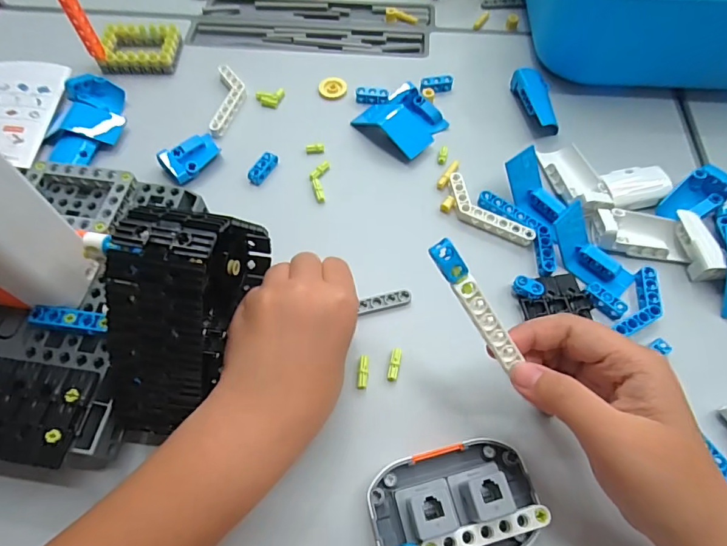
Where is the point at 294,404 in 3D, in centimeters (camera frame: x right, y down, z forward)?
(-3.4, 6.5, 22.5)

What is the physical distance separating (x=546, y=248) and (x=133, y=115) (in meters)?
0.361

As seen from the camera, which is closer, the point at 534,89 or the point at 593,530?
the point at 593,530

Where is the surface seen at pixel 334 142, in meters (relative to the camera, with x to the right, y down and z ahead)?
(-0.024, -0.111, 0.388)

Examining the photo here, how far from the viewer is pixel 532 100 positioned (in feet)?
1.271

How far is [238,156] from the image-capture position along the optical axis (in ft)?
1.248

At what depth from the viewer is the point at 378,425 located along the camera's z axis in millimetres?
281

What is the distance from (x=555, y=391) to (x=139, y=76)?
43.1cm

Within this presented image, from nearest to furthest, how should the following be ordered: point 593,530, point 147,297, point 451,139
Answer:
point 147,297
point 593,530
point 451,139

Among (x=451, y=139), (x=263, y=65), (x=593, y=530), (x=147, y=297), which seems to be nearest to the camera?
(x=147, y=297)

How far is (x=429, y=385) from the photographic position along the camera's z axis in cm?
29.3

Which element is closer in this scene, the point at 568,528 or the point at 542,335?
the point at 542,335

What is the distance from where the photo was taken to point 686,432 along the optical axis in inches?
7.57

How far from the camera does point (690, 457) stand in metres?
0.188

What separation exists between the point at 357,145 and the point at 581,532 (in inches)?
12.34

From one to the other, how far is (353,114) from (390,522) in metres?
0.318

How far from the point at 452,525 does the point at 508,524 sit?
36mm

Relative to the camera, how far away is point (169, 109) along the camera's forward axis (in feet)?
1.321

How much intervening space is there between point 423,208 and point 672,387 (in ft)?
0.678

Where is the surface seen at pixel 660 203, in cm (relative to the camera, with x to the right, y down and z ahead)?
(22.3, -5.2, 34.1)

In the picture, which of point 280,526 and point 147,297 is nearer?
point 147,297

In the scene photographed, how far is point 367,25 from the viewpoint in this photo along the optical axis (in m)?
0.465

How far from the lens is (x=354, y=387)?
0.290m
